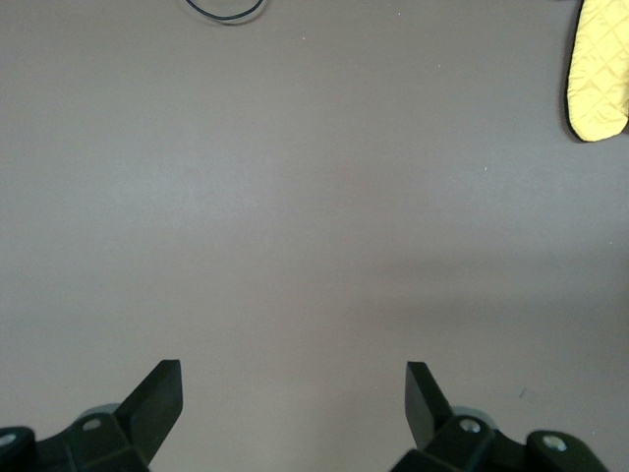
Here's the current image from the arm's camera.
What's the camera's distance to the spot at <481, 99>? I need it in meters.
It's 0.605 meters away.
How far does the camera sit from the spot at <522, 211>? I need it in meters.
0.615 meters, roughly.
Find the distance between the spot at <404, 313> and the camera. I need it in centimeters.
62.2 centimeters or so.
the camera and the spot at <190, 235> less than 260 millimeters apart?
nope
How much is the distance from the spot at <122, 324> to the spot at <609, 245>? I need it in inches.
About 31.9 inches apart.
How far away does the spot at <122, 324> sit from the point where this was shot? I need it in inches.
Somewhere near 24.6 inches.
